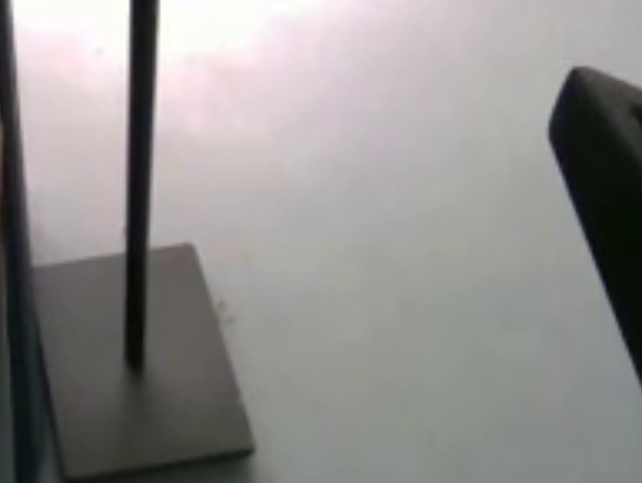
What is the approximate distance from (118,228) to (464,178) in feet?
1.49

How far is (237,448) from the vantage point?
121.2cm

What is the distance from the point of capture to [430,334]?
1364 mm

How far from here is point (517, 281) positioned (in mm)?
1429

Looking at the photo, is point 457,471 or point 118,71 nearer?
point 457,471

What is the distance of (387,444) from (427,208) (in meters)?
0.34

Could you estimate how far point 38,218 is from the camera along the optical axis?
139.4 cm

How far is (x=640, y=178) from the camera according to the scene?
0.12m

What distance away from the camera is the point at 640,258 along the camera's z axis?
0.386ft

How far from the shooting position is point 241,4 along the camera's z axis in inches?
64.47

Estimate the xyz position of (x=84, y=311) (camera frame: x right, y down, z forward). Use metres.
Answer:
(-0.273, 0.083, 1.258)

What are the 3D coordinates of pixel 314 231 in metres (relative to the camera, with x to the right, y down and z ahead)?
(-0.014, -0.013, 1.423)

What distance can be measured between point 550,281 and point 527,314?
0.06 metres

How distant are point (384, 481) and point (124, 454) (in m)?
0.28

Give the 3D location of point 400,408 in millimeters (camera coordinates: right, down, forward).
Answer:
(80, 183, 1302)

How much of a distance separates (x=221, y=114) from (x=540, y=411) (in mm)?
543

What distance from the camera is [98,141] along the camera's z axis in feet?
4.85

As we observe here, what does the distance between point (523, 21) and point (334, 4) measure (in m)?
0.27

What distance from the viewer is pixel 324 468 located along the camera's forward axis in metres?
1.24
